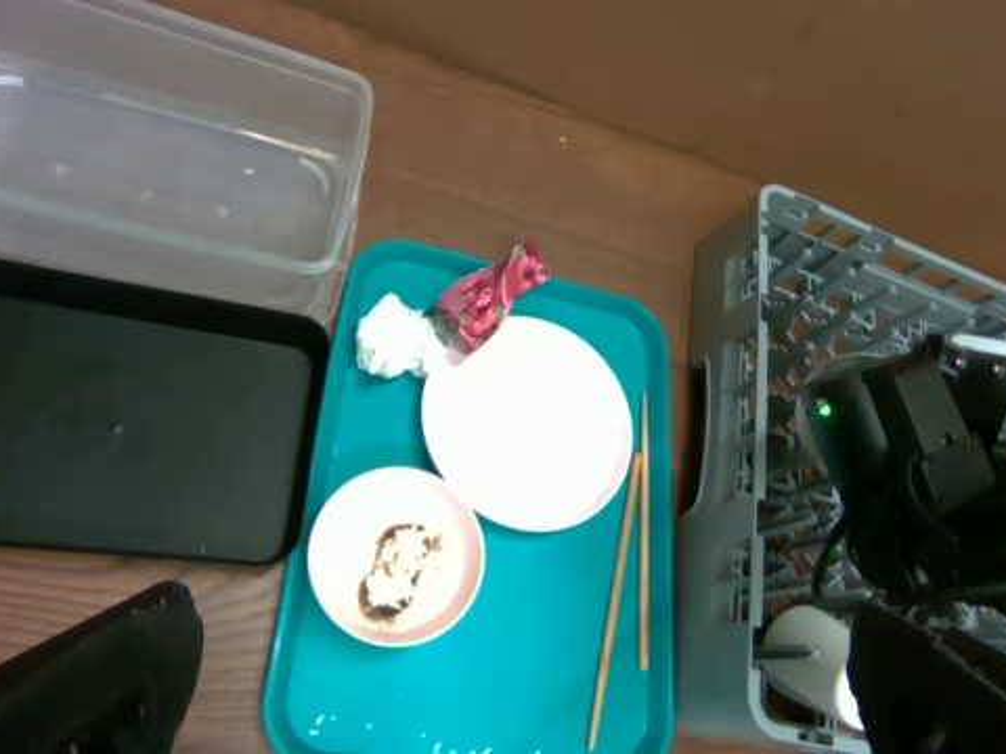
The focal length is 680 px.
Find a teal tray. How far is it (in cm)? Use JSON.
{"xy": [480, 692], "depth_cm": 49.3}
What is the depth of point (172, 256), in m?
0.448
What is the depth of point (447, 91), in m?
0.693
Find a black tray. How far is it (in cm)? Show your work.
Position in the image: (86, 407)
Edges: (78, 548), (97, 279)
Size in pixels = sqrt((97 - 78)^2 + (548 - 279)^2) = 270 px
Real size: about 18.5 cm
Depth = focal length * real size / size in pixels = 680 * 18.5 / 270 = 46.6 cm
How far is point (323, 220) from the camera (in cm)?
58.3
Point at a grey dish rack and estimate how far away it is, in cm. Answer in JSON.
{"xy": [816, 290], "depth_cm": 73.4}
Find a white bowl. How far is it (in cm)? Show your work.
Position in the image: (392, 495)
Edges: (396, 468), (396, 646)
Size in pixels = 646 - 468 = 178 px
Real size: about 12.1 cm
Depth = focal length * real size / size in pixels = 680 * 12.1 / 178 = 46.2 cm
